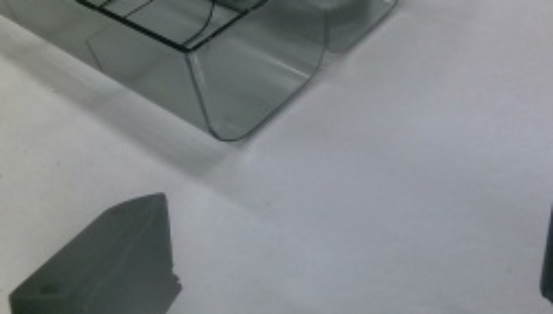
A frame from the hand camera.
The camera is separated from the surface at (127, 34) by 149 millimeters.
The surface at (248, 40) is at a depth of 147 millimeters.
From the viewpoint of this photo, the surface at (390, 239) is 136 millimeters away.
